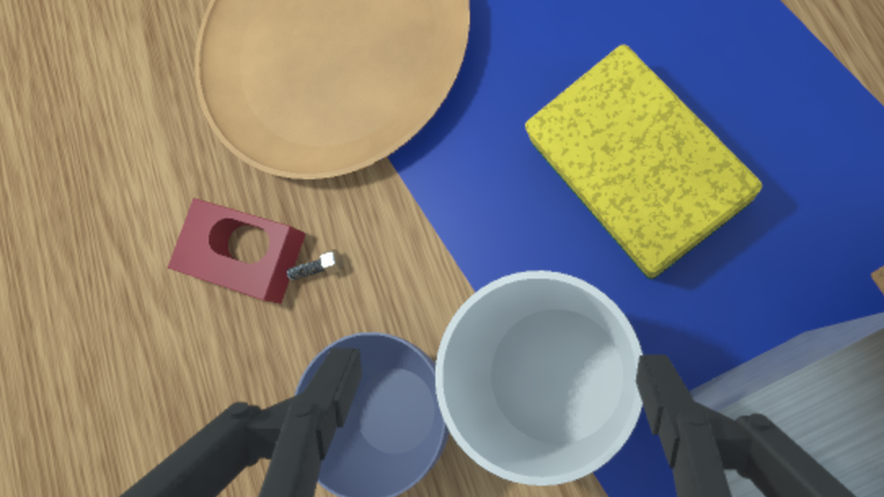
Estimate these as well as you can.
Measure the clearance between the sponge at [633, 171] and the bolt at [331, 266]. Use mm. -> About 132 mm.
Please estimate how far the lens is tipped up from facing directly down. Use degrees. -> About 21 deg.
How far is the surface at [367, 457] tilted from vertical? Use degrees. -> About 43 deg.
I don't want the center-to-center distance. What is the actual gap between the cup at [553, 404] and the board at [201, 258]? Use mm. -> About 131 mm.
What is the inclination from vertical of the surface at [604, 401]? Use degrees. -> About 90 deg.
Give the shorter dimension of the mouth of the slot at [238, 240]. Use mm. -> About 23 mm.
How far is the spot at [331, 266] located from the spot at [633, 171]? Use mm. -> About 179 mm.
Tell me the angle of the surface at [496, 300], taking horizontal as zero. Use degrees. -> About 87 deg.
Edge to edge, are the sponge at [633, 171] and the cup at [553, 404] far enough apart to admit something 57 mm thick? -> No.
